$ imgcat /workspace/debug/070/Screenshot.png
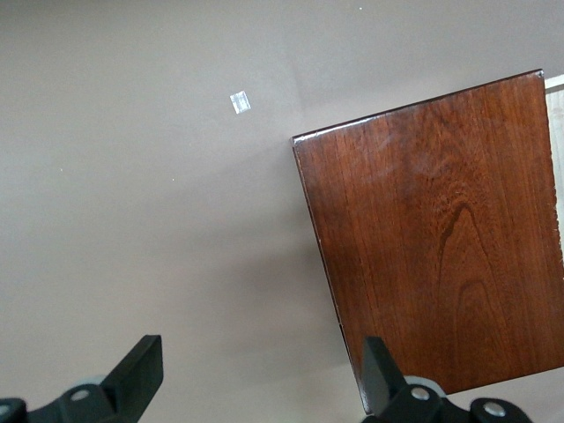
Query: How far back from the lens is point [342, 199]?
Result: 13.8 in
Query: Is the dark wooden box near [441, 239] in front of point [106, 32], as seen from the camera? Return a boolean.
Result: true
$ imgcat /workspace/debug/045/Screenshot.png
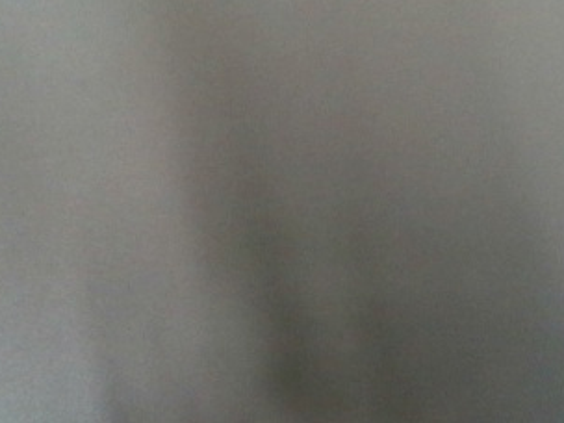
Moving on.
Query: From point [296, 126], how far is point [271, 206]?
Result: 1.4 in
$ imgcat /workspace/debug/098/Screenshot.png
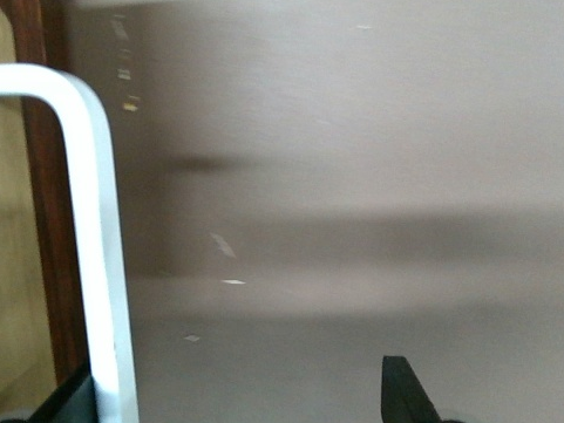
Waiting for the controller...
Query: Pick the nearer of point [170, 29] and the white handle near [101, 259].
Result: the white handle near [101, 259]
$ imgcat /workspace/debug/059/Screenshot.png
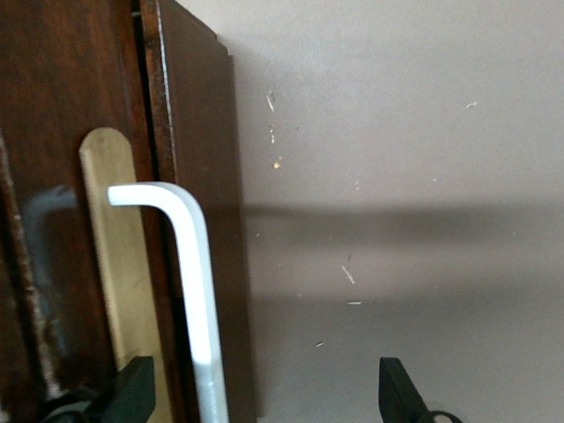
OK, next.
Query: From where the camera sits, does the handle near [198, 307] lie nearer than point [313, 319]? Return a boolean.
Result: true
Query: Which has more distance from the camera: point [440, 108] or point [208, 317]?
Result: point [440, 108]
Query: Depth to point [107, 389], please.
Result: 4.9 in
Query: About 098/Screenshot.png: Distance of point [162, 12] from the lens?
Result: 9.8 in
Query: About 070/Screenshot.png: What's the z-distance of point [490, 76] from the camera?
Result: 20.5 in
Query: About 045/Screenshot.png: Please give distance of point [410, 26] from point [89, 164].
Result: 5.8 in
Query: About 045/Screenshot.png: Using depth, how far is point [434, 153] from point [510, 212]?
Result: 1.6 in
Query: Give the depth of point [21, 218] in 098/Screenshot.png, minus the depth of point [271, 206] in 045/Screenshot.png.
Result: -5.7 in
